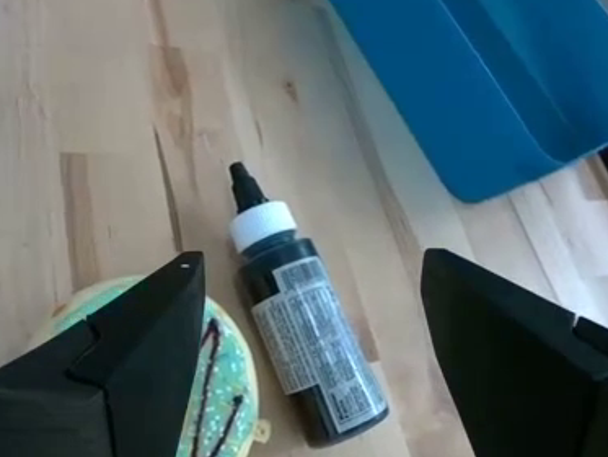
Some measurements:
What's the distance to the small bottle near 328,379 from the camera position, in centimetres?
19.7
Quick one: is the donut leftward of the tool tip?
yes
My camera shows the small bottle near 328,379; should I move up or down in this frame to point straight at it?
down
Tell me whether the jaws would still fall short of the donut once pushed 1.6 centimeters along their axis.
yes
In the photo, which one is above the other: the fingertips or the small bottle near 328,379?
the fingertips
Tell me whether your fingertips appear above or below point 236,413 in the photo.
above
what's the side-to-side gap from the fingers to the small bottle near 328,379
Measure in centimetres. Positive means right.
+0.8
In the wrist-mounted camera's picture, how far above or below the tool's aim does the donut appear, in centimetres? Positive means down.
+8.1
